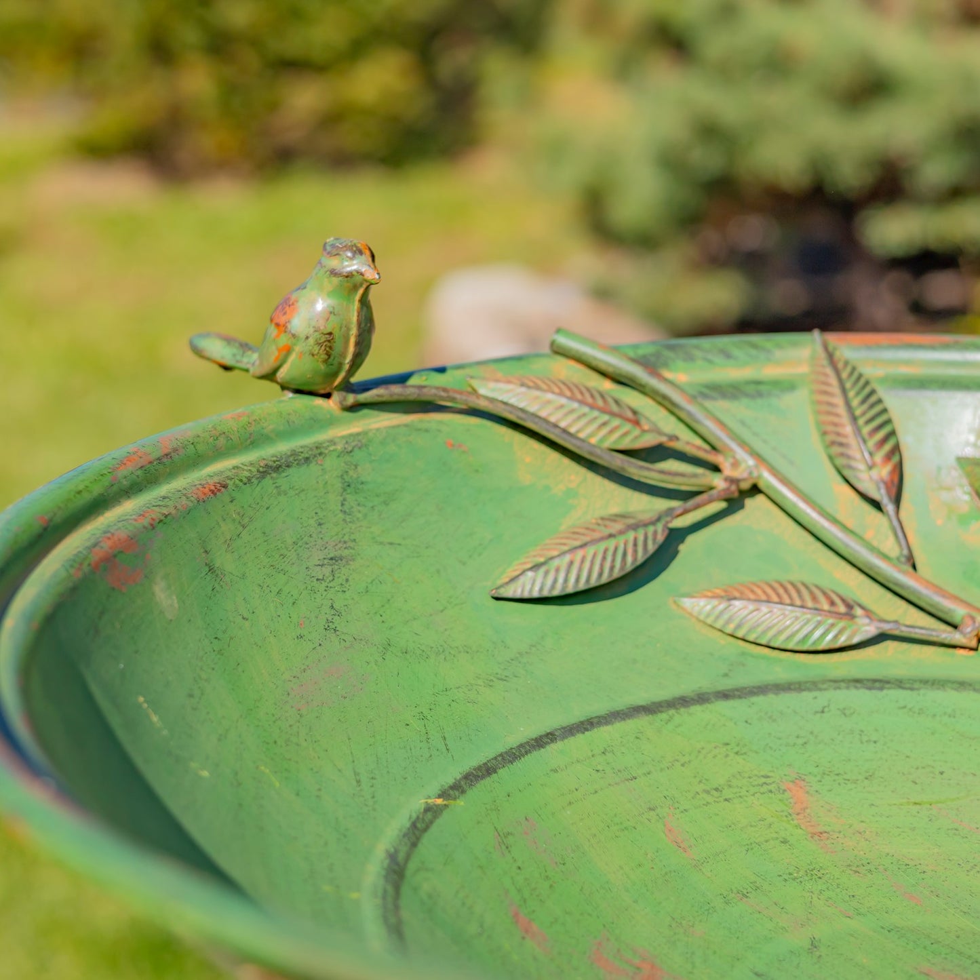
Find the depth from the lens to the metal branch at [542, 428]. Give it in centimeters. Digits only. 58.8
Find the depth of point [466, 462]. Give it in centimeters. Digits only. 59.5
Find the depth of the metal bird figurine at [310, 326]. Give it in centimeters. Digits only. 56.3
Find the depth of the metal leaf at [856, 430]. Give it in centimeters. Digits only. 61.1
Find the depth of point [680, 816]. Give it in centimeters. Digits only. 53.1
